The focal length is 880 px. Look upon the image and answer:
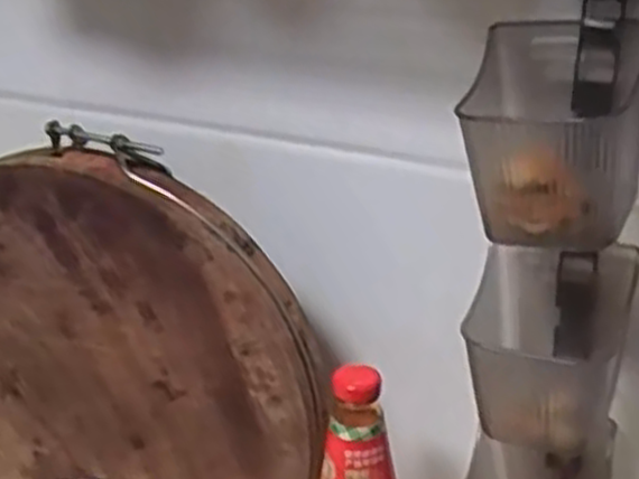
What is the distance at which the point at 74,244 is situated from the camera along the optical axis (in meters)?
0.66

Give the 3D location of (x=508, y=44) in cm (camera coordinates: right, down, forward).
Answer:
(11.8, -12.2, 54.8)

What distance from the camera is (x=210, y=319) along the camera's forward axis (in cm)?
63.9

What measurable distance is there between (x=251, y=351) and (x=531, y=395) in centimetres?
20.0

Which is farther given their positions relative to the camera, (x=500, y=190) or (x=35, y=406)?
(x=35, y=406)

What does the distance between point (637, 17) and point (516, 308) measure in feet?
0.69

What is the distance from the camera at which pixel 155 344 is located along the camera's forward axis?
67.0cm

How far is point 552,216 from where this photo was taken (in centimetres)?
49.9

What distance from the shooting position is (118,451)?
73.5cm

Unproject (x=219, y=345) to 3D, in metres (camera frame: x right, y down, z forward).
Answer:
(-0.072, 0.077, 0.647)

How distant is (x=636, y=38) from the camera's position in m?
0.52

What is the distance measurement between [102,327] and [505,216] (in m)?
0.33

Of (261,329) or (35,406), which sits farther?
(35,406)

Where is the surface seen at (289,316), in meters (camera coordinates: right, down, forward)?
(-0.021, 0.055, 0.641)

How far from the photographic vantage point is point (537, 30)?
0.54 meters

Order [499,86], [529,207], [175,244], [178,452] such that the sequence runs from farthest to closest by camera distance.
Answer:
[178,452] → [175,244] → [499,86] → [529,207]

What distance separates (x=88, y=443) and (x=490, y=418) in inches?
13.96

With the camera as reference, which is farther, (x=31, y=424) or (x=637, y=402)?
(x=31, y=424)

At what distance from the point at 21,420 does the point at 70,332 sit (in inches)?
4.43

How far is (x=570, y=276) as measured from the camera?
59.5 centimetres

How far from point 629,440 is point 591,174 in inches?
9.32

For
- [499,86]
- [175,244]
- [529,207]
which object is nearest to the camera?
[529,207]

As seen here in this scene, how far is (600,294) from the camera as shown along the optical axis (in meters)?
0.58
